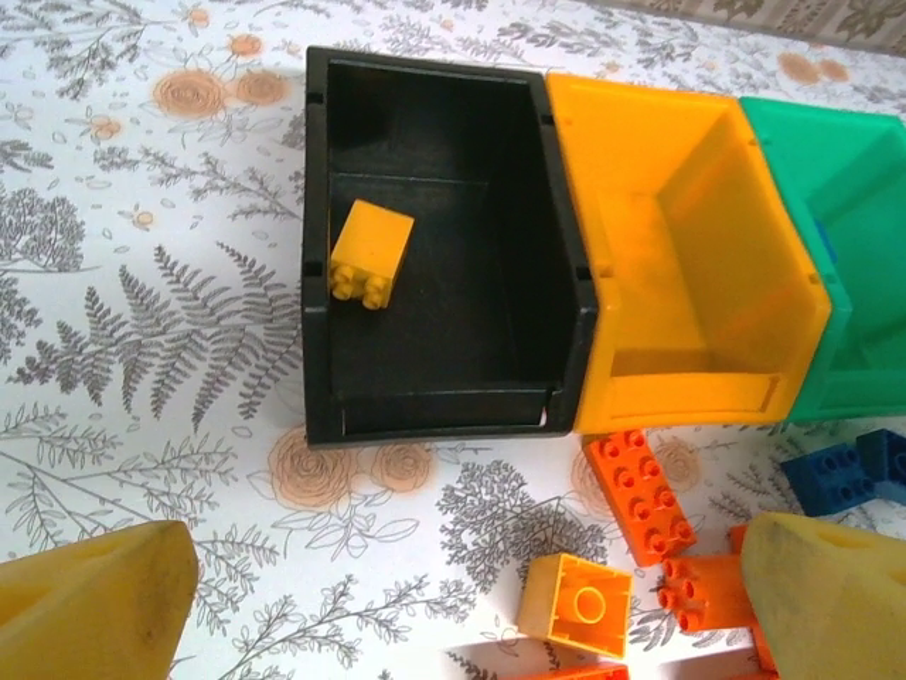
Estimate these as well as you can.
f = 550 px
**Set the gripper width for the black container: how wide is it? Report lengths in mm.**
About 118 millimeters

**Compare the yellow-orange lego at 365,258 with the yellow bin: which one is closer to the camera?**
The yellow-orange lego

**Can you tell how far the black container is from the camera? Report lengths in mm.**
About 296 millimeters

**What would a ruler say the black container is, lengthwise? Report lengths in mm.**
About 181 millimeters

**From the image, estimate how long the yellow bin really is. Report lengths in mm.**
About 181 millimeters

